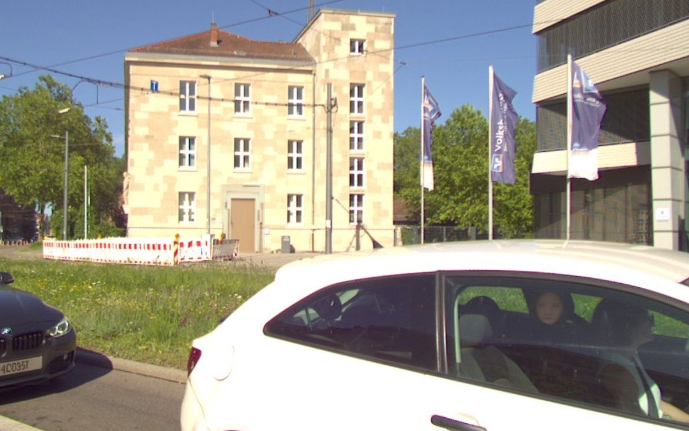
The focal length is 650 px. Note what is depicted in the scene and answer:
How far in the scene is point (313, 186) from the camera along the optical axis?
143 ft

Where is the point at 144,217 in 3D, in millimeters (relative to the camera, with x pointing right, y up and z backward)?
(-12671, -140, -40061)

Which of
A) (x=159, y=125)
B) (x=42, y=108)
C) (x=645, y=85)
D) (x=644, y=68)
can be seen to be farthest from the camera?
(x=42, y=108)

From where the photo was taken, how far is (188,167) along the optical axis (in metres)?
41.6

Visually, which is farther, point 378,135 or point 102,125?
point 102,125

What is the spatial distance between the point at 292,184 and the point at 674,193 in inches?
843

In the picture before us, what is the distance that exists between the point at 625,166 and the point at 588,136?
42.3 feet

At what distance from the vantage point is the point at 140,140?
132 ft

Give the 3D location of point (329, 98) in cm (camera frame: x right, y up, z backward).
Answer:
(-113, 737, -4287)

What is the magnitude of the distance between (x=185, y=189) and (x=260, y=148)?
18.6 ft

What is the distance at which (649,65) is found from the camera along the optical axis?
100ft

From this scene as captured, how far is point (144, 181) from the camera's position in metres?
40.1

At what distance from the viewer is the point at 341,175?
42.9 metres

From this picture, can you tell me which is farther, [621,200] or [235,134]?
[235,134]

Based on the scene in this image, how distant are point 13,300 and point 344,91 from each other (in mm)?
38517

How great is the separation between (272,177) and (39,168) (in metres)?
28.7

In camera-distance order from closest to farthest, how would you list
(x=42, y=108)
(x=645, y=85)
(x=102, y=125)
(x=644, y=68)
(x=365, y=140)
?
(x=644, y=68)
(x=645, y=85)
(x=365, y=140)
(x=42, y=108)
(x=102, y=125)

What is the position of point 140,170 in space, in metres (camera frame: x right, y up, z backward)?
(-12.93, 2.78, -40.09)

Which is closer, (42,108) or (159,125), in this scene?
(159,125)

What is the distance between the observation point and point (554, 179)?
39.7 meters

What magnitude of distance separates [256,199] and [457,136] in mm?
32462

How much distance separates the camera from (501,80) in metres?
24.1

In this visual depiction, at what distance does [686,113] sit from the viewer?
107ft
